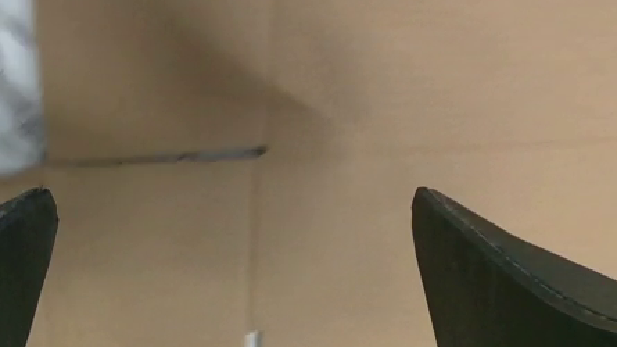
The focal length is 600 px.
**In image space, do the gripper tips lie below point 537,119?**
Yes.

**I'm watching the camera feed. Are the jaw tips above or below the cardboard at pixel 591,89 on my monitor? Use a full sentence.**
The jaw tips appear below the cardboard at pixel 591,89 in the picture.

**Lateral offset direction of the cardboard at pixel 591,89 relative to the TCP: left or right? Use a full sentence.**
To center on the cardboard at pixel 591,89, the arm must translate right.

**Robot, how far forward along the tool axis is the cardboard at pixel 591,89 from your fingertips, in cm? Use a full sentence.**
The forward offset of the cardboard at pixel 591,89 from the gripper's fingertips along the gripper's axis is 4.9 centimeters.

